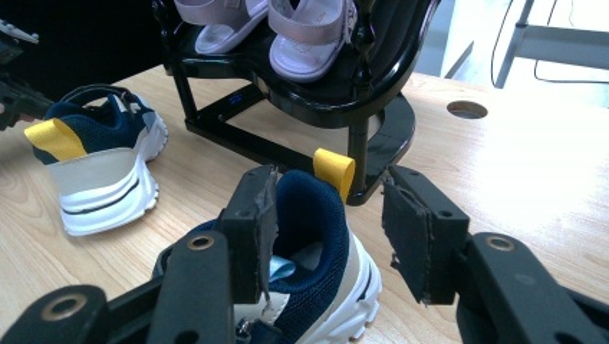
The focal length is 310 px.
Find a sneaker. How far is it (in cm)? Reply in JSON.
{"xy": [95, 142], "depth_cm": 28.2}
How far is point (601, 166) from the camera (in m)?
0.310
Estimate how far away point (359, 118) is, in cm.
23.5
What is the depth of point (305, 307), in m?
0.145
